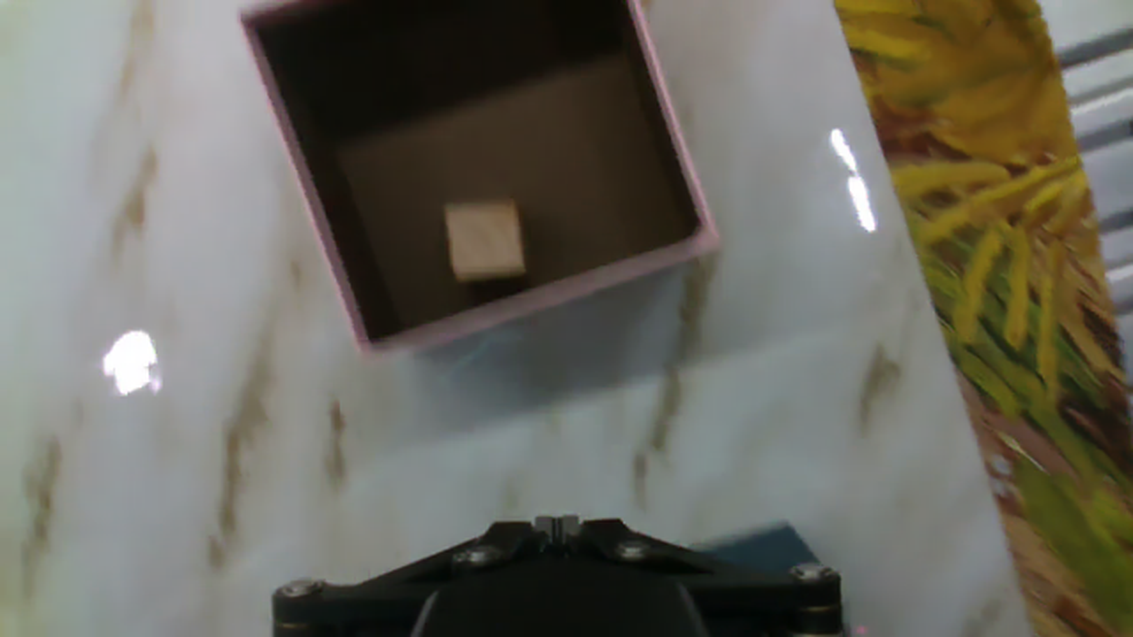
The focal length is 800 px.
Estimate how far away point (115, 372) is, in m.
0.377
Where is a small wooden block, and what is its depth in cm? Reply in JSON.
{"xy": [485, 239], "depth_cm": 34.0}
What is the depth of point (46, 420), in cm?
37.8
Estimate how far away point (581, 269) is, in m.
0.370
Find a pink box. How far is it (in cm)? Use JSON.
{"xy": [454, 99], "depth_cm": 36.6}
